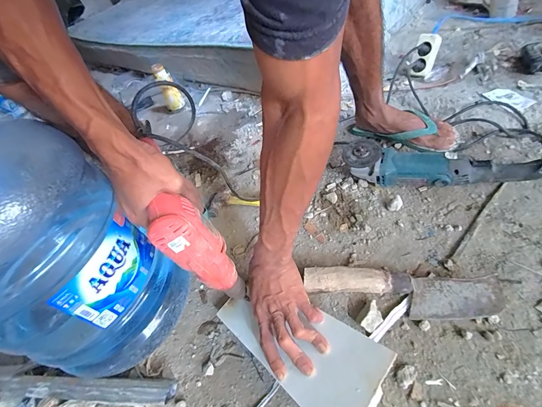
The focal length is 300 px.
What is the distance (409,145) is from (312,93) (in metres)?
0.526

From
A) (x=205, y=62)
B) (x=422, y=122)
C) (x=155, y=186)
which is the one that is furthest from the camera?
(x=205, y=62)

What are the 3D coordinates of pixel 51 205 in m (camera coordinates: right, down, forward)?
(-0.235, 0.002, 0.316)

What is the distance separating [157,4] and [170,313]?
2.137 meters

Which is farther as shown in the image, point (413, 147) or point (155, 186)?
point (413, 147)

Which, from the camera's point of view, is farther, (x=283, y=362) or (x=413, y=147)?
(x=413, y=147)

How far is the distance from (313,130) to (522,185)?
51.4 centimetres

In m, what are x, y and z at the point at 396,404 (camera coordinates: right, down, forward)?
(0.165, 0.264, 0.390)

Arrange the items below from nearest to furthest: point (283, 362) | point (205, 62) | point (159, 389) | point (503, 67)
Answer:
1. point (283, 362)
2. point (159, 389)
3. point (503, 67)
4. point (205, 62)

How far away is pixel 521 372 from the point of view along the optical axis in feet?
1.254

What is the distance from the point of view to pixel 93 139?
0.306 m

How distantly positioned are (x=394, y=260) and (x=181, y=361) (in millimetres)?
401

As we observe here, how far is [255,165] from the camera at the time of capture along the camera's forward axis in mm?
808

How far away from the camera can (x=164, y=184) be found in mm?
342

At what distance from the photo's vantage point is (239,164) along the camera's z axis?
2.719 feet

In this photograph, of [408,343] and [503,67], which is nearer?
[408,343]

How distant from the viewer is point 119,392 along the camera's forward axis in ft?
1.498

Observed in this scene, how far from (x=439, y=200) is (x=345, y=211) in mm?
181

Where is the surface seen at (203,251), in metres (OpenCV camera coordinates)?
(-0.084, 0.060, 0.368)

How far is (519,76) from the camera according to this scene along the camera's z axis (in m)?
0.734

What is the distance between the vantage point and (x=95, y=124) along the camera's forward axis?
0.301 m

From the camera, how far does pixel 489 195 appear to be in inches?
22.00

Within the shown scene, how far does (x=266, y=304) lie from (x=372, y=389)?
0.166 m
